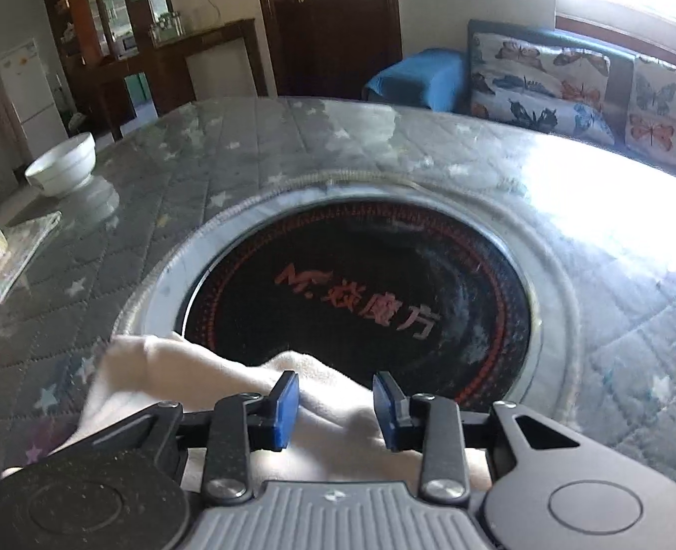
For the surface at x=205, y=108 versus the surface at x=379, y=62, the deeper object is the surface at x=379, y=62.
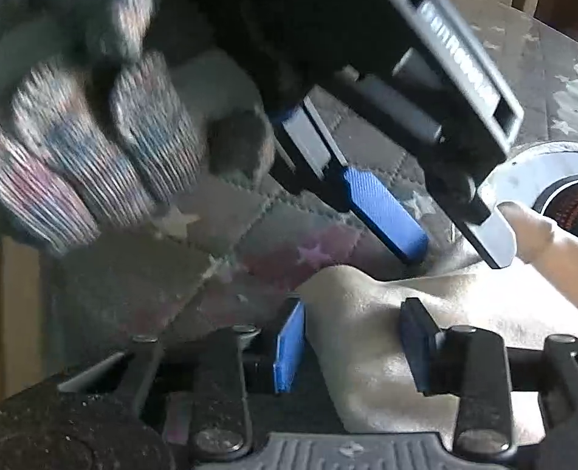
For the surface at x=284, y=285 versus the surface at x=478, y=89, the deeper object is the surface at x=284, y=285.
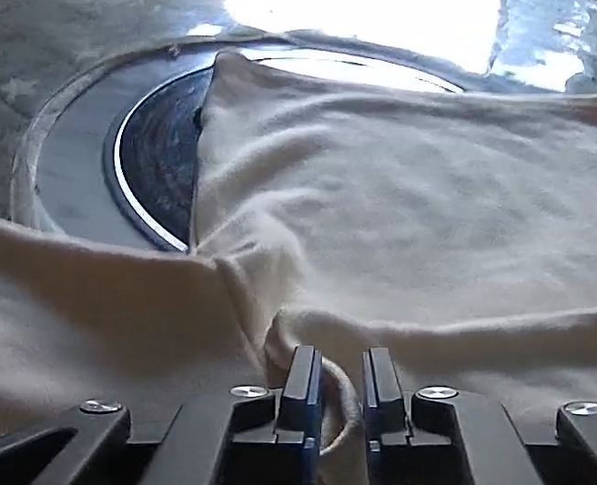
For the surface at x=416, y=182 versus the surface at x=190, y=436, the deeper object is the surface at x=416, y=182.
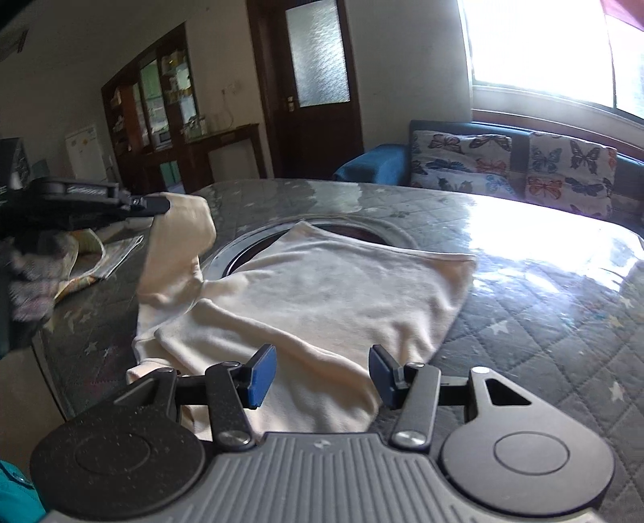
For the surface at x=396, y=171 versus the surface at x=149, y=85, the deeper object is the surface at x=149, y=85.
